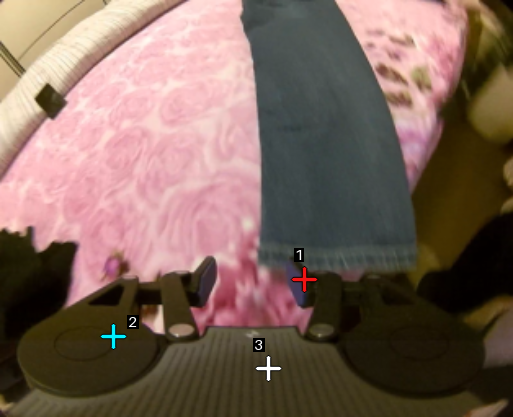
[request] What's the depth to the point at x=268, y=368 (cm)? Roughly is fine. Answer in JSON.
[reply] {"result_cm": 5}
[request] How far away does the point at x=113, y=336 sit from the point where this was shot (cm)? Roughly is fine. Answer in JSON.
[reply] {"result_cm": 5}
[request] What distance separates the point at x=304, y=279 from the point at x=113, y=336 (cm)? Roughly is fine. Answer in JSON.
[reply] {"result_cm": 8}
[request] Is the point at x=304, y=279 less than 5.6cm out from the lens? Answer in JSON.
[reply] {"result": false}
